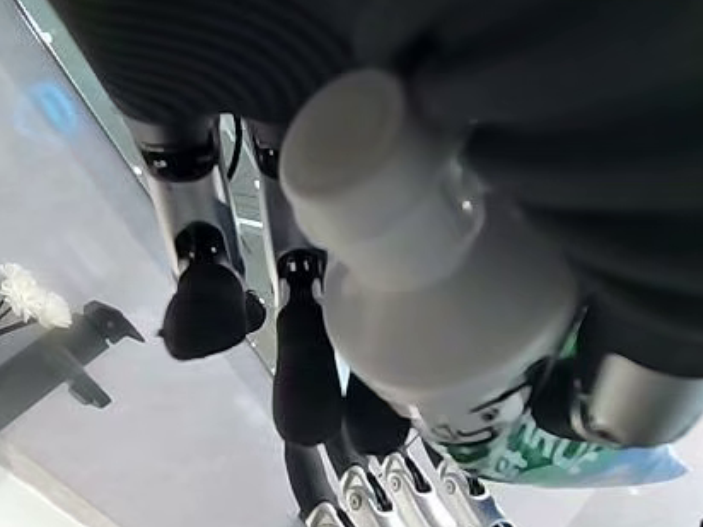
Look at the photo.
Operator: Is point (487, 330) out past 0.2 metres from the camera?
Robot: No.
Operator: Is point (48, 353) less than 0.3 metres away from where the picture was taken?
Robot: No.
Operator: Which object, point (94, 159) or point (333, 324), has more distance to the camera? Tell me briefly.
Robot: I think point (94, 159).
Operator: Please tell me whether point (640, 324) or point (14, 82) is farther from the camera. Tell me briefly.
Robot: That's point (14, 82).
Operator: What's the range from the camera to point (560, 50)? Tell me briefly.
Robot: 0.050 metres from the camera.
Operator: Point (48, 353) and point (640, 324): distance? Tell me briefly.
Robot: About 0.534 metres apart.
